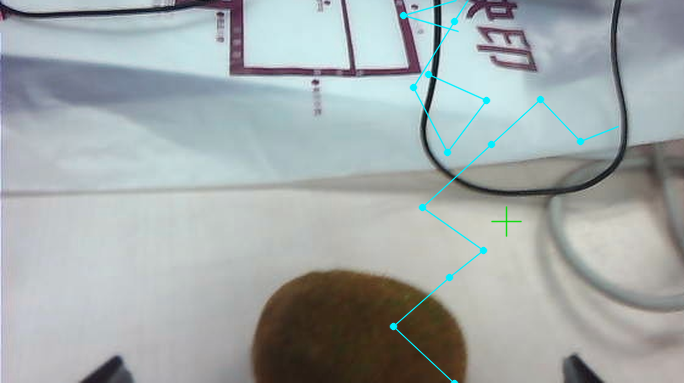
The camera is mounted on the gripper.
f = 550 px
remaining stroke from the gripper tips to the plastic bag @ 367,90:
18.5 cm.
